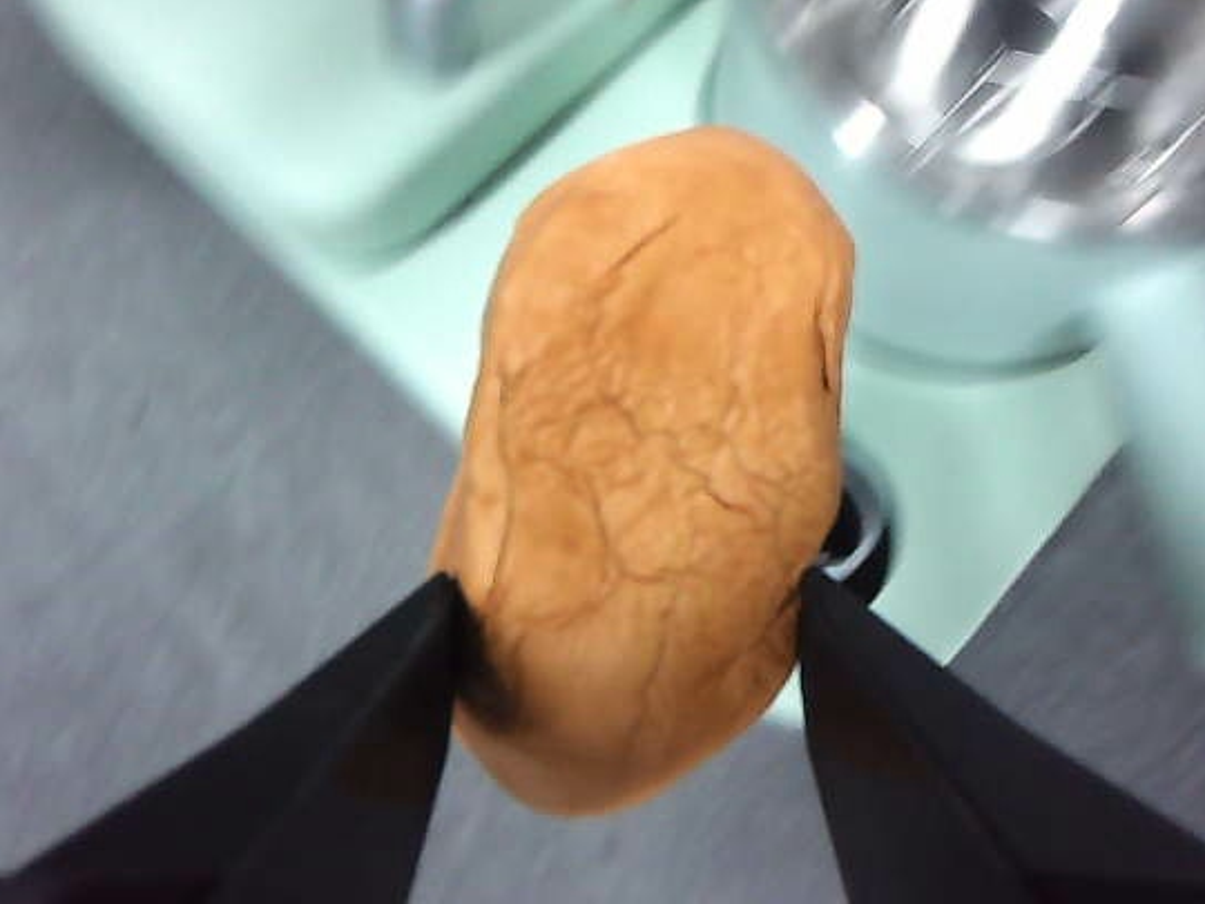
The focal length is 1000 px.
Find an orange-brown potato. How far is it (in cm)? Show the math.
Position in the image: (641, 503)
Edge pixels: (572, 814), (724, 129)
Apparent size = √((724 − 572)² + (814 − 129)²) = 702 px
Physical size ≈ 8.2 cm
Depth = focal length × physical size ÷ apparent size = 1000 × 8.2 ÷ 702 = 11.7 cm
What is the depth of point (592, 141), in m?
0.310
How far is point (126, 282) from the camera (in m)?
0.351
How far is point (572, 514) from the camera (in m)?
0.111
